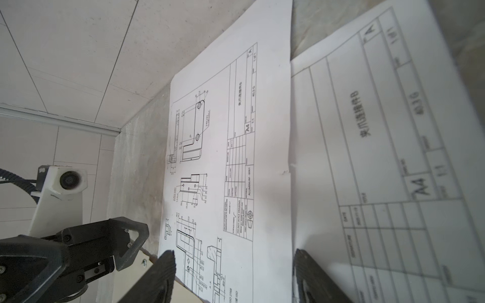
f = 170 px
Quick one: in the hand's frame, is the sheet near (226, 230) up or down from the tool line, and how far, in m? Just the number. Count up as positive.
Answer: -0.028
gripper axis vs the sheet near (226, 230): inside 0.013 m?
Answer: Nope
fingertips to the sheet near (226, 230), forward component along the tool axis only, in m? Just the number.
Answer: 0.044
